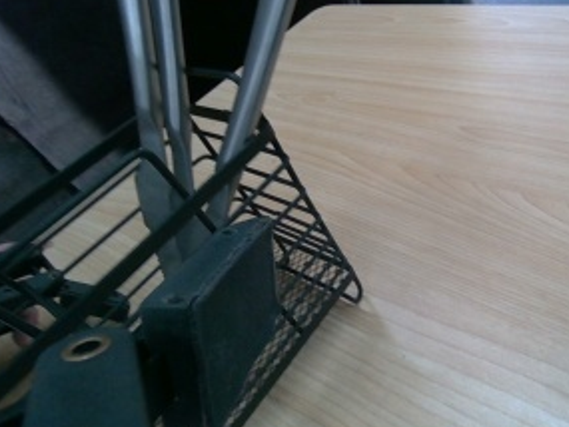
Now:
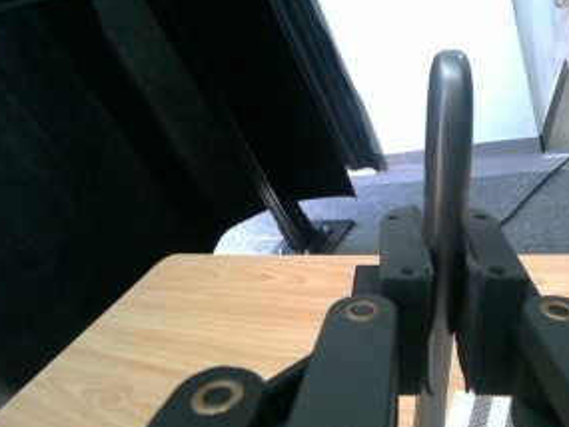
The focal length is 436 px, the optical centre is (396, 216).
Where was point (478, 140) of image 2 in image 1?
out of view
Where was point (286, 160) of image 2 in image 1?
out of view
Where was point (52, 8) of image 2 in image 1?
out of view
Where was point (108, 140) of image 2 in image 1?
out of view
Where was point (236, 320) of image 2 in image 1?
[434, 49]
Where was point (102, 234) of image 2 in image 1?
[196, 16]
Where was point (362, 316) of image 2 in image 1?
on the gripper
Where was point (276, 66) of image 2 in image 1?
out of view
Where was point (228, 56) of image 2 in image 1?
out of view
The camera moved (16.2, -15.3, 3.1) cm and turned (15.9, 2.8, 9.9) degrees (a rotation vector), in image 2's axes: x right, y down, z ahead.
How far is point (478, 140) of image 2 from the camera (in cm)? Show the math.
Match in image 1: out of view, so can't triangulate
Depth by eye ≈ 178.9 cm
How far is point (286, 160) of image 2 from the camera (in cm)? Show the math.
Match in image 1: out of view, so can't triangulate
Depth by eye ≈ 150.0 cm
